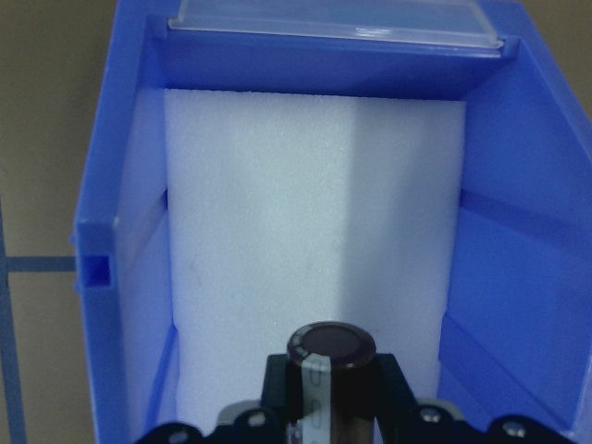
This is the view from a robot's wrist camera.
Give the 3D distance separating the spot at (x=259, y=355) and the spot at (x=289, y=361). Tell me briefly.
Looks like 153 mm.
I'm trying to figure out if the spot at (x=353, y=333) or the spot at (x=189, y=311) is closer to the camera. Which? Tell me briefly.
Looks like the spot at (x=353, y=333).
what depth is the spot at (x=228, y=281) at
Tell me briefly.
I'd say 270 mm.
